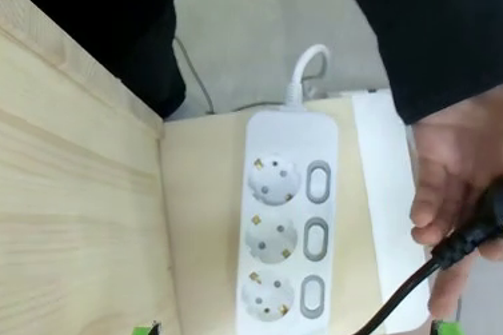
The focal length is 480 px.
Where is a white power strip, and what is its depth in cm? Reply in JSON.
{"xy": [284, 284], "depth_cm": 34.6}
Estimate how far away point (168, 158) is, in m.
0.391
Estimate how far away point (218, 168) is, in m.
0.391
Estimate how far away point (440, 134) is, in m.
0.263
